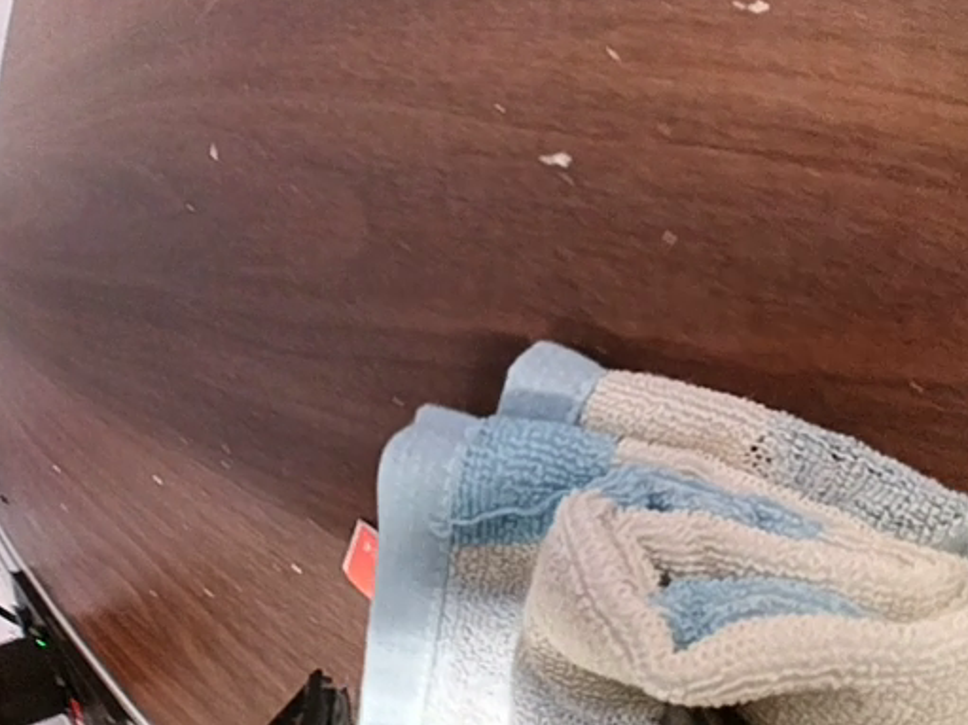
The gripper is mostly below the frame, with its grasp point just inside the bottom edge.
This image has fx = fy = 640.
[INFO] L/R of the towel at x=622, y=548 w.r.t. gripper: right
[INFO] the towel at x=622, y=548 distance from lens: 84 millimetres
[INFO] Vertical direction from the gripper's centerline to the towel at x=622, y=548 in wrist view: up
